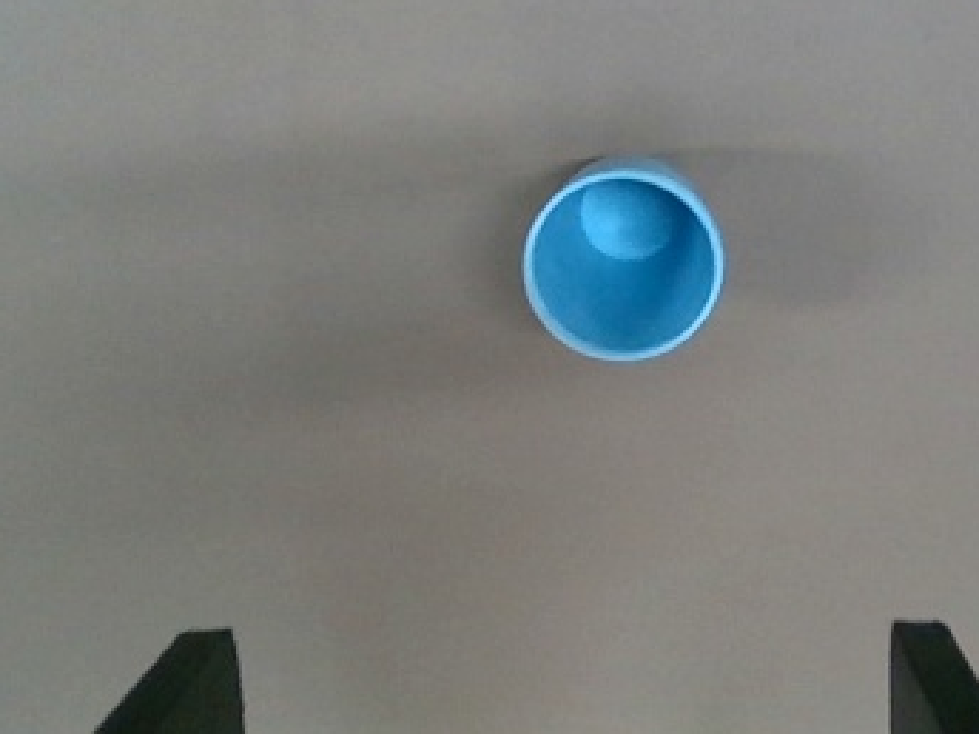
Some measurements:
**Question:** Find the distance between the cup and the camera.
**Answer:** Approximately 53.8 centimeters.

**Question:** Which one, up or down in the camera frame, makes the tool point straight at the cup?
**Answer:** Up.

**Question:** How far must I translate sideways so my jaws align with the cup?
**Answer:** Right: 0.6 centimeters.

